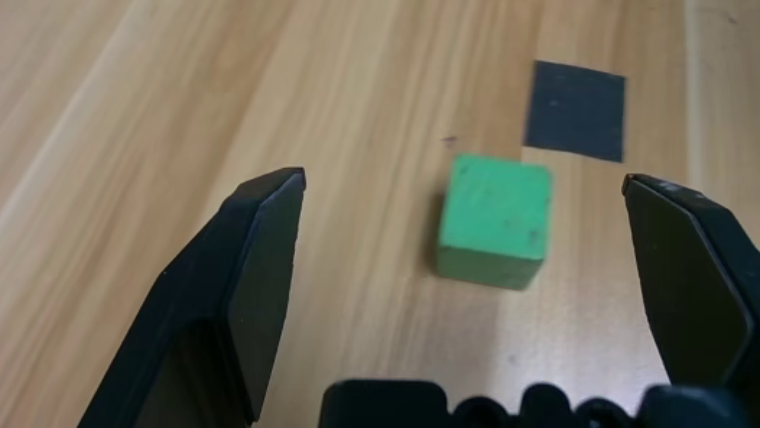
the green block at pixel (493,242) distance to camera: 20 centimetres
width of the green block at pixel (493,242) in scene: 4 centimetres
